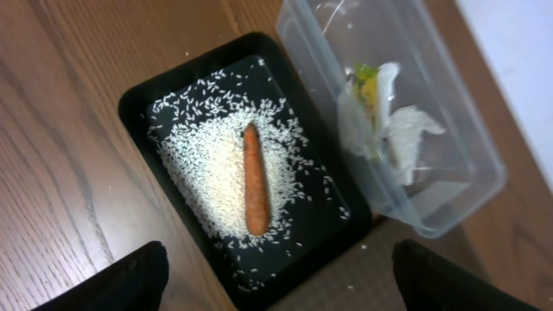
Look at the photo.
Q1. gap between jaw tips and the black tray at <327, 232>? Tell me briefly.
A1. Around 28.0 centimeters to the black tray at <327, 232>.

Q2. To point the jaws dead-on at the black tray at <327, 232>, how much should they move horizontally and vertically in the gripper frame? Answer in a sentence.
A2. Go 6.2 centimeters right and 17.5 centimeters down.

